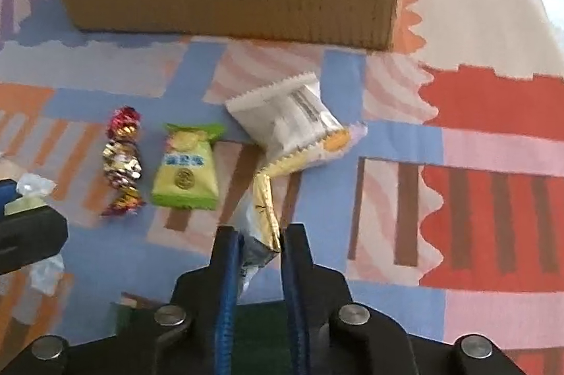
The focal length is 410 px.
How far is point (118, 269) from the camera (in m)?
0.161
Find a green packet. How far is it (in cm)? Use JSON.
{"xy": [185, 180], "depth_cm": 17.9}
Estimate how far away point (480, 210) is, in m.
0.161
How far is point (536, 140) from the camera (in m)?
0.180
